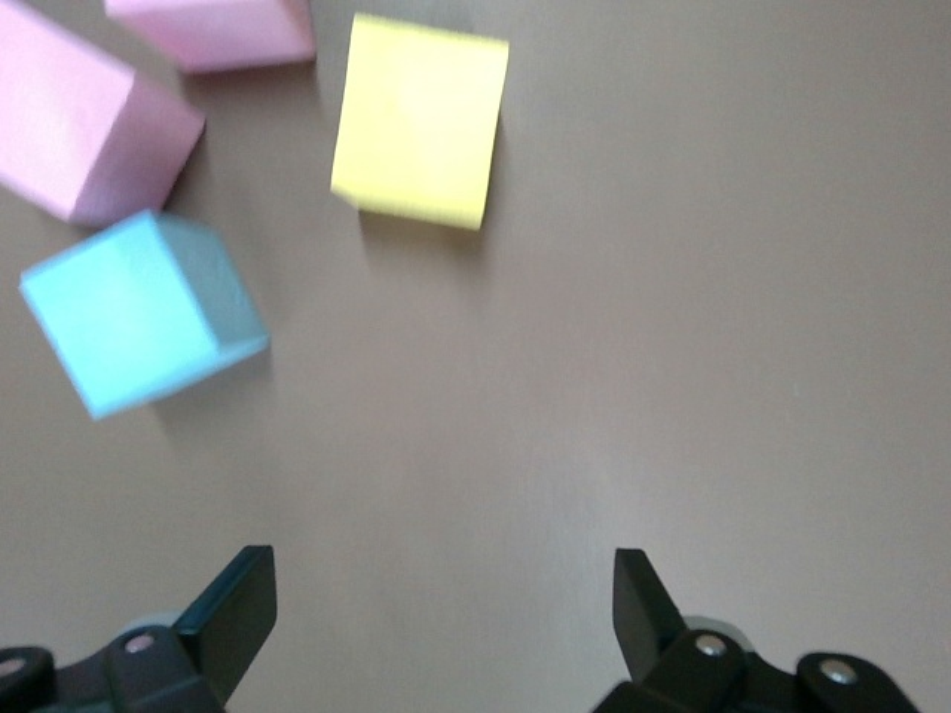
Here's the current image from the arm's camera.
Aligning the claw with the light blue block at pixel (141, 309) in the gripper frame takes 0.123 m to the left and 0.078 m up.
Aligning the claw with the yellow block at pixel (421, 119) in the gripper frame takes 0.012 m to the left and 0.150 m up.
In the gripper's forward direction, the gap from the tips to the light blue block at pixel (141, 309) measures 0.068 m.
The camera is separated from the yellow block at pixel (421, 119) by 0.219 m.
